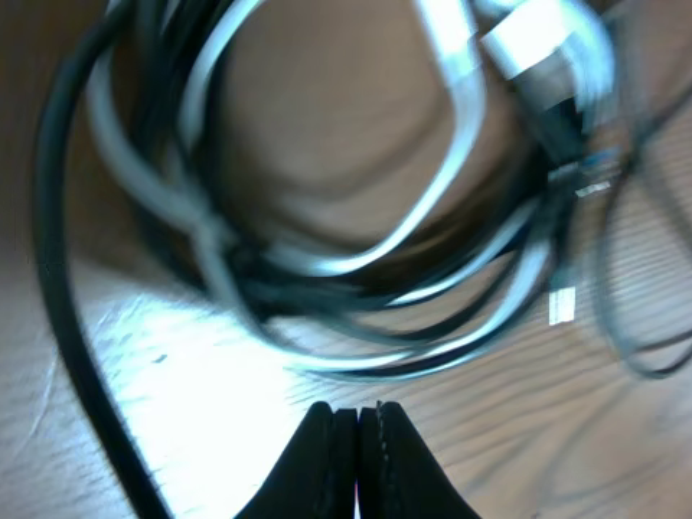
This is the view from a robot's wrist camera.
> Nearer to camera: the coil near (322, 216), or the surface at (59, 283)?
the surface at (59, 283)
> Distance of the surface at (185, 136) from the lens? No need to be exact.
roughly 11 centimeters
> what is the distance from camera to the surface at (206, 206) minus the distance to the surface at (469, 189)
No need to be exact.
roughly -4 centimeters
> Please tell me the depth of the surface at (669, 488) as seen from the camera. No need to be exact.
roughly 30 centimeters
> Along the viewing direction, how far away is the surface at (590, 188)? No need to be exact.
roughly 18 centimeters
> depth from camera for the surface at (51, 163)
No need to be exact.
roughly 10 centimeters
